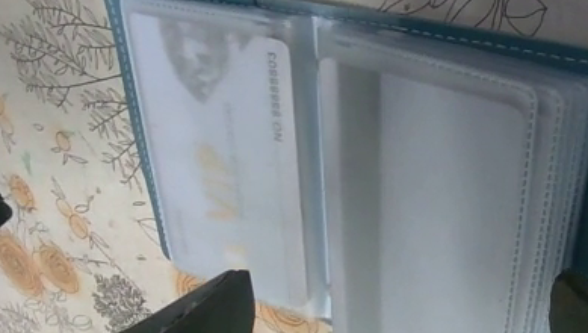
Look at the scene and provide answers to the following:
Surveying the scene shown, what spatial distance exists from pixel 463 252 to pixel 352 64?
5.0 centimetres

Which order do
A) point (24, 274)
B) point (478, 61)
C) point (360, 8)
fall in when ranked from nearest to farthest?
point (478, 61)
point (360, 8)
point (24, 274)

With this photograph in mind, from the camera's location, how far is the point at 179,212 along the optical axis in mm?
220

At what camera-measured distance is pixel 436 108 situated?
0.455 feet

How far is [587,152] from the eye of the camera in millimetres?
127

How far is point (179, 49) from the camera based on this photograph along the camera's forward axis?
187 millimetres

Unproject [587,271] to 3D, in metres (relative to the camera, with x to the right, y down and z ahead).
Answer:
(0.066, 0.024, 0.139)

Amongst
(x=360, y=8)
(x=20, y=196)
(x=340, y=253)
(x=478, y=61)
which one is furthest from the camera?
(x=20, y=196)

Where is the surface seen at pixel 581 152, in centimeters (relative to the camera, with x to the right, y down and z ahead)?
(5.9, -0.3, 12.6)

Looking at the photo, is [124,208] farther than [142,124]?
Yes

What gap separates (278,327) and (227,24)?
112mm

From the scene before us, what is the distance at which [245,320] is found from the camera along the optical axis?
0.473 feet

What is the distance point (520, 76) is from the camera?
12.5 cm

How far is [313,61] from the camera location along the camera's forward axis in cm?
16.6

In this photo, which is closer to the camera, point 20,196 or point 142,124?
point 142,124

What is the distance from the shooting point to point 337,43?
151mm

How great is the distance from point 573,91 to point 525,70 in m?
0.012

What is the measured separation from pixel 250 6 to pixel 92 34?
0.079 meters

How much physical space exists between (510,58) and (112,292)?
22.5 cm

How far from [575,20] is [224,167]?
0.355ft

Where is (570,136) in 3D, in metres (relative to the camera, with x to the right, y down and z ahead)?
(0.055, -0.006, 0.124)

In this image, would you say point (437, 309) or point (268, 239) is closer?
point (437, 309)

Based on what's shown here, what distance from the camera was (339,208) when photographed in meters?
0.170
